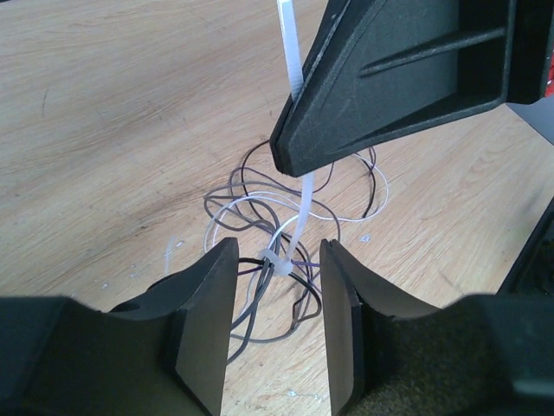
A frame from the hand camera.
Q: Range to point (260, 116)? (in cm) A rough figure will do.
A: From where the picture was taken, point (260, 116) is about 46 centimetres away.
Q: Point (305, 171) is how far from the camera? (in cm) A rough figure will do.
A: From the lens, point (305, 171) is about 11 centimetres away.
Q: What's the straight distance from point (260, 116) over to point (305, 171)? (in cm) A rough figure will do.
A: Point (260, 116) and point (305, 171) sit about 37 centimetres from each other.
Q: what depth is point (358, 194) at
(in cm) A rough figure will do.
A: Point (358, 194) sits 45 centimetres from the camera.
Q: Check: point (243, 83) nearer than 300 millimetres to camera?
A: nope
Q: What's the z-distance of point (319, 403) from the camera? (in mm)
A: Seen from the camera, point (319, 403) lies at a depth of 325 millimetres.
